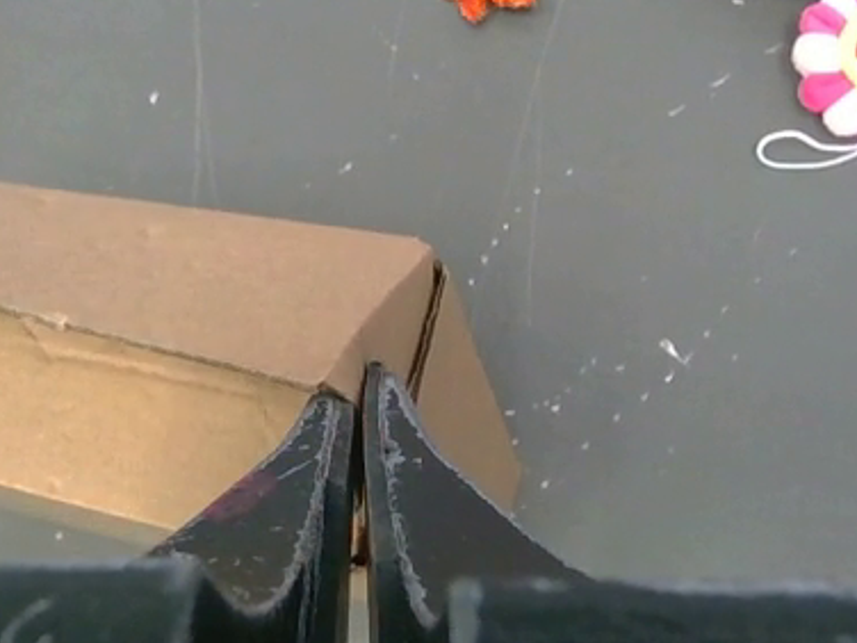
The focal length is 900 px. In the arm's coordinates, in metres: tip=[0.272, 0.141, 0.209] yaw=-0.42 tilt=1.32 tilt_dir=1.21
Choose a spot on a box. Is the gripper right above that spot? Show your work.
Box: at (46, 308)
Spot straight below the gripper: (493, 552)
Offset right in the picture: about -0.068 m
Offset up in the picture: about 0.024 m
Picture right, in the arm's axes = (cos(yaw), sin(yaw)) = (cos(-0.42), sin(-0.42)) = (0.913, -0.408)
Picture up, in the arm's axes = (-sin(yaw), cos(yaw)) = (0.408, 0.913)
Move = offset right * picture right + offset up * picture up = -0.068 * (0.913, -0.408) + 0.024 * (0.408, 0.913) = (-0.052, 0.050) m
Goal = tip + move = (0.272, 0.141) + (-0.052, 0.050) = (0.220, 0.191) m
Distance to move = sqrt((-0.052)^2 + 0.050^2) = 0.072 m
Lined up (within 0.02 m)? 0.072 >= 0.02, so no
